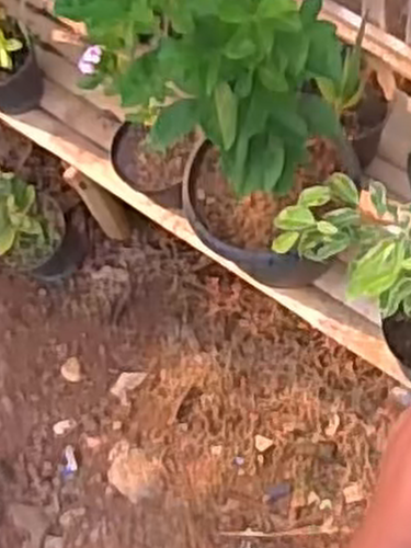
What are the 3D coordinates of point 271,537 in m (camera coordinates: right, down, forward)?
(0.108, 0.441, 1.436)

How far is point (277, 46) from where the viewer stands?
0.872 metres

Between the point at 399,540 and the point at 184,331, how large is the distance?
1160mm

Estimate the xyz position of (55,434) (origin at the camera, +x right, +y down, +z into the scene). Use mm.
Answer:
(-271, 292, 1614)

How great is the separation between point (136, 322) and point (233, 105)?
2.469 feet

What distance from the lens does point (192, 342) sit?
1634 mm

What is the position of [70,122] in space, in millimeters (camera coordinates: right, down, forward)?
(-222, -248, 1588)

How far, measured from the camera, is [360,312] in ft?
4.359

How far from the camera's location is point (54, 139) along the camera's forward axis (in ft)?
5.192

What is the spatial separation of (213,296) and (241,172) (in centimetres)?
56.1

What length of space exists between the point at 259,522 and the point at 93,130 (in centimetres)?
71.9

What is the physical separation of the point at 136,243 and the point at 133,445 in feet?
1.272

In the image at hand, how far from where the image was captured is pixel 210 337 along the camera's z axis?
1627 mm

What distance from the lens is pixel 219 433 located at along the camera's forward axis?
1.546 m

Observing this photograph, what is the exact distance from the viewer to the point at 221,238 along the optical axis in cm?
123.9

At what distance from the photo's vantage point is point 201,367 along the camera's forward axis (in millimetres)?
1608

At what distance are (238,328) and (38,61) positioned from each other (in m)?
0.567

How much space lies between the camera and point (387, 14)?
4.832ft
